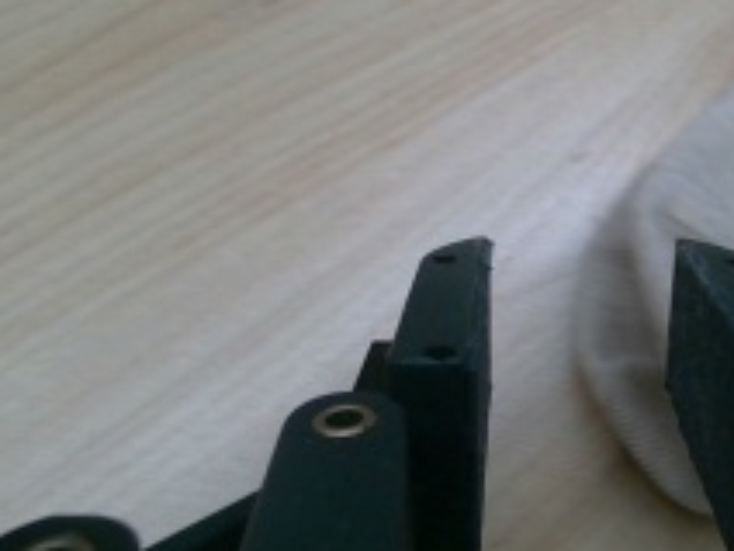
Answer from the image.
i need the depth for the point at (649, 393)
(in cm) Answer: 12.7
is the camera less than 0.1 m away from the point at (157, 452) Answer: nope
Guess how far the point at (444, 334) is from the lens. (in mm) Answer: 81
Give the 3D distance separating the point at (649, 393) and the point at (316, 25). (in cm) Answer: 13.0
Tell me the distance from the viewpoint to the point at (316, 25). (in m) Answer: 0.201
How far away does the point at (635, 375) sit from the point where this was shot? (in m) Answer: 0.130
